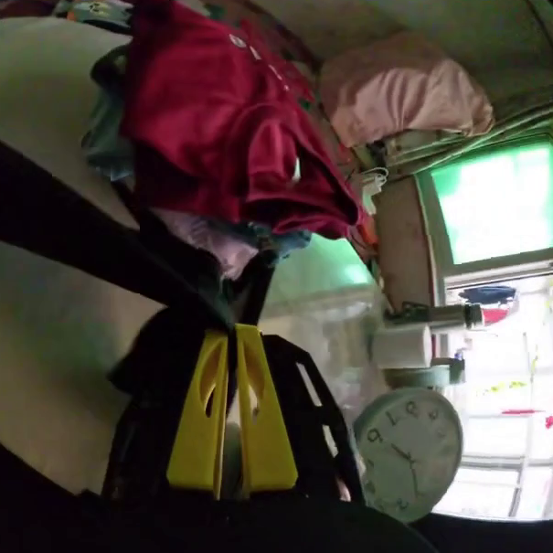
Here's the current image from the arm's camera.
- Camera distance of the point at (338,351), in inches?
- Roughly 23.2 inches.
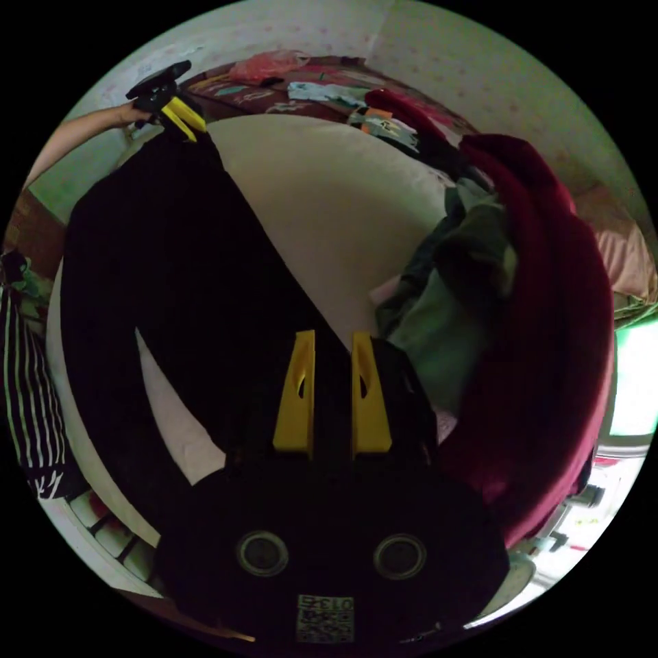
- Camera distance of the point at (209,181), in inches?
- Roughly 12.0 inches.
